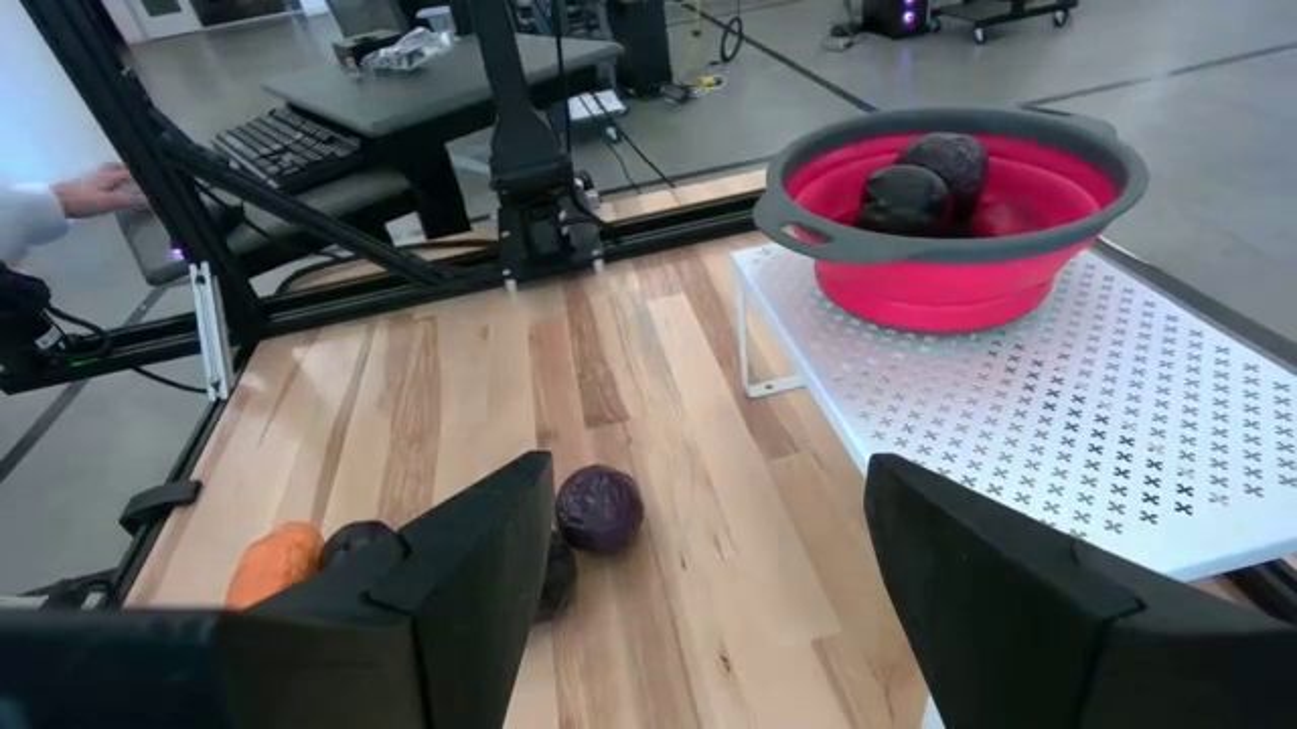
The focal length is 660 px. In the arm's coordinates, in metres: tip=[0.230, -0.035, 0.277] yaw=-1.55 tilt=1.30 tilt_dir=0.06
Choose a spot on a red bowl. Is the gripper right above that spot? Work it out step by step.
Red bowl: at (933, 290)
Going straight down, the gripper lands: below the picture
Offset right in the picture: about 0.128 m
Offset up in the picture: about 0.227 m
Picture right, in the arm's axes = (cos(yaw), sin(yaw)) = (cos(-1.55), sin(-1.55)) = (0.021, -1.000)
Picture up, in the arm's axes = (-sin(yaw), cos(yaw)) = (1.000, 0.021)
Move = offset right * picture right + offset up * picture up = 0.128 * (0.021, -1.000) + 0.227 * (1.000, 0.021) = (0.230, -0.123) m
Goal = tip + move = (0.230, -0.035) + (0.230, -0.123) = (0.460, -0.158) m
Length of the move = sqrt(0.230^2 + (-0.123)^2) = 0.261 m
Lined up (within 0.02 m)? 0.261 >= 0.02, so no
